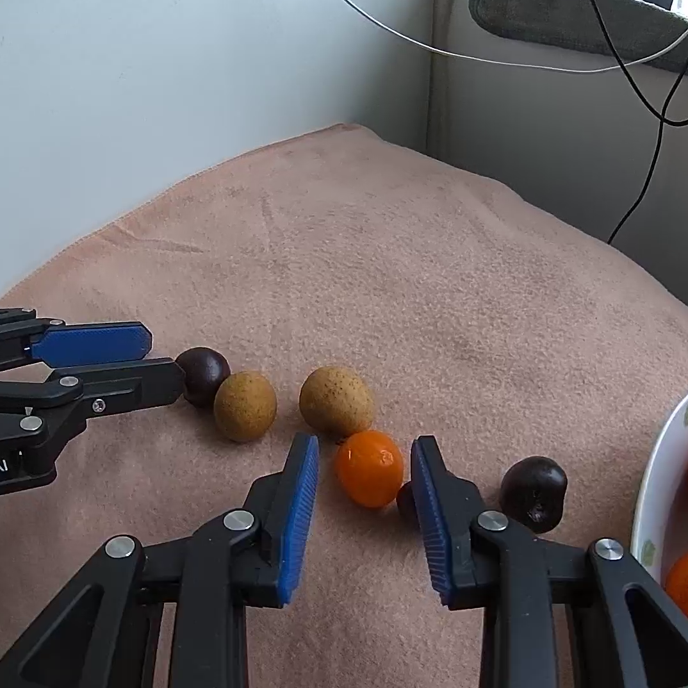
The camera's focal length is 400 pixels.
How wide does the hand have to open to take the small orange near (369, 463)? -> 2.3 cm
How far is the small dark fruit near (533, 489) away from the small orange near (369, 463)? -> 5.6 cm
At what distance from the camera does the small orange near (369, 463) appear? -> 12.9 cm
